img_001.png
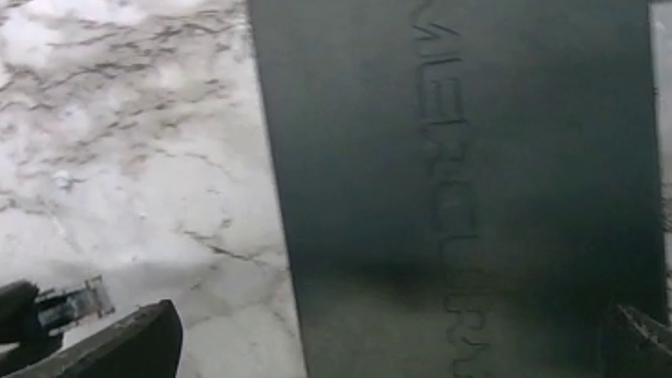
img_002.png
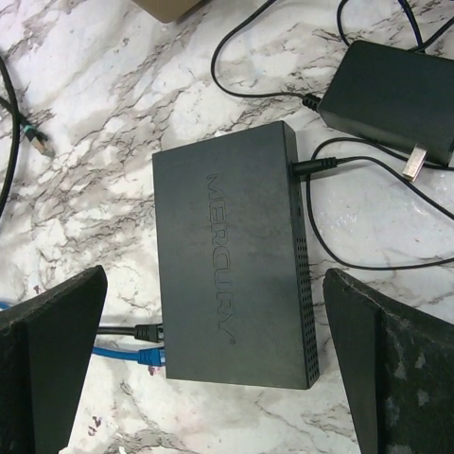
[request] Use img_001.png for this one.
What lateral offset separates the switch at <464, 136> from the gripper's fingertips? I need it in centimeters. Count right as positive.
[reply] 1.8
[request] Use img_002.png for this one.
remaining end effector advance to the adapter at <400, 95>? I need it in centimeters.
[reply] 9.2
